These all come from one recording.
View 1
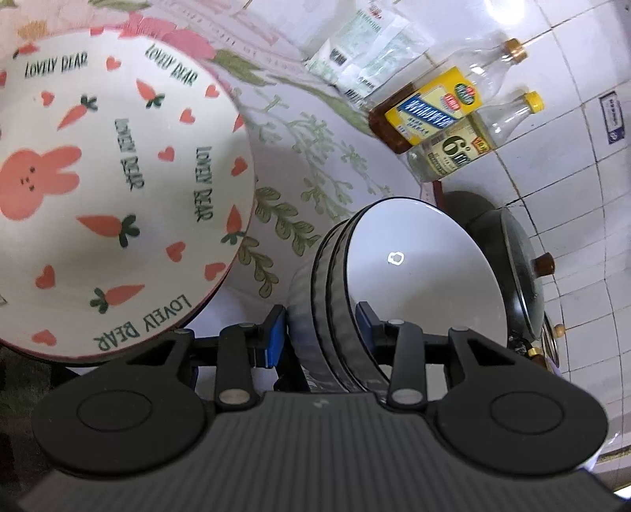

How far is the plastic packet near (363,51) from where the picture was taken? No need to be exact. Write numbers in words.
Thirty-two centimetres

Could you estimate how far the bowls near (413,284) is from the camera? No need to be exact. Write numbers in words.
Nineteen centimetres

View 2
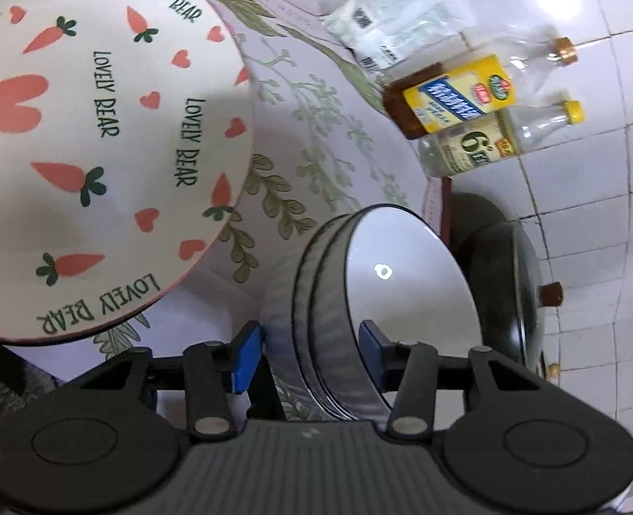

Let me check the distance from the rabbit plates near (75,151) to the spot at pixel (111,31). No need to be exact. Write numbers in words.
Seven centimetres

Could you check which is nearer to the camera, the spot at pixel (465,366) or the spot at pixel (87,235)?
The spot at pixel (465,366)

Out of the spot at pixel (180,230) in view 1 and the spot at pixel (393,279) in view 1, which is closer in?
The spot at pixel (180,230) in view 1

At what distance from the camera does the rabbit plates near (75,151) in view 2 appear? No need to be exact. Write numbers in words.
Eleven centimetres

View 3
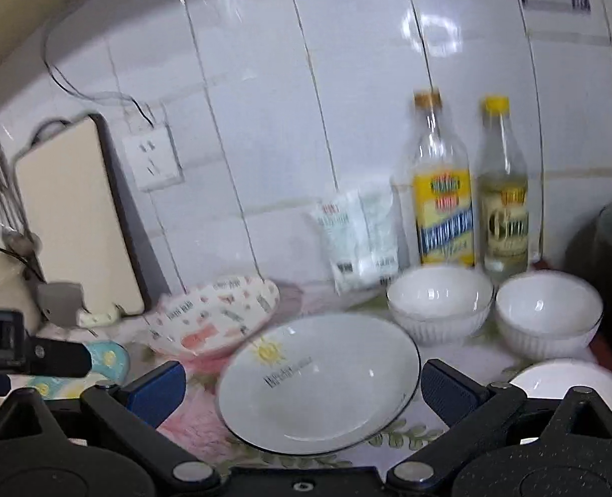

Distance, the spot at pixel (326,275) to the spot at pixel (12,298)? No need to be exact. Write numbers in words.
Sixty-two centimetres

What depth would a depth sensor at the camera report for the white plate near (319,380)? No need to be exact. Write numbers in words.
Thirty-seven centimetres

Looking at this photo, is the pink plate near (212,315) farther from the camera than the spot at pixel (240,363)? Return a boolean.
True

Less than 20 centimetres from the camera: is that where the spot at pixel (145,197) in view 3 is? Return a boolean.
False

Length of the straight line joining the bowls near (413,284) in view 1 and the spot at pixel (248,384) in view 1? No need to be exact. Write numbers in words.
Fifteen centimetres

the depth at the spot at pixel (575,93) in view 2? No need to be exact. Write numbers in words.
Thirty-two centimetres

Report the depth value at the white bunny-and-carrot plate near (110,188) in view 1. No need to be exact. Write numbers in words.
Thirteen centimetres

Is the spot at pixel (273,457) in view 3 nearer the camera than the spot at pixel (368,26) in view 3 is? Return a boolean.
True

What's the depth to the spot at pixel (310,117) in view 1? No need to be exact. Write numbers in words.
Thirty-one centimetres

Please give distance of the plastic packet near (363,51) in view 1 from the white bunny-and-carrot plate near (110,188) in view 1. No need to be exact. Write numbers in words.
Thirty-three centimetres

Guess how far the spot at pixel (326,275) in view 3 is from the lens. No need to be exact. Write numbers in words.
Fifty-seven centimetres

